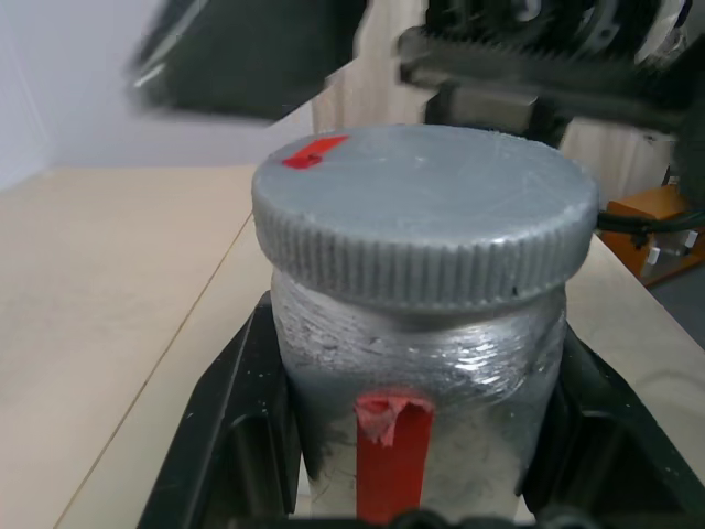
[request] depth from camera for the jar at (424, 374)
[reply] Looking through the camera, the jar at (424, 374) is about 55mm away.
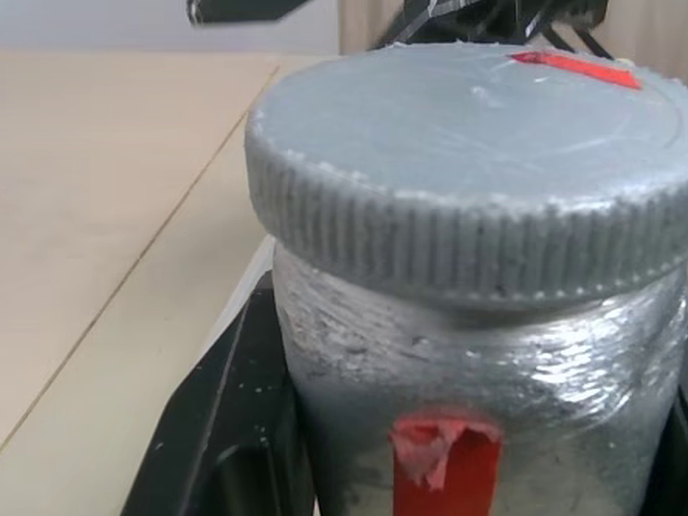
[request] depth from camera for the surface at (267, 509)
[reply] Looking through the camera, the surface at (267, 509) is about 63mm away.
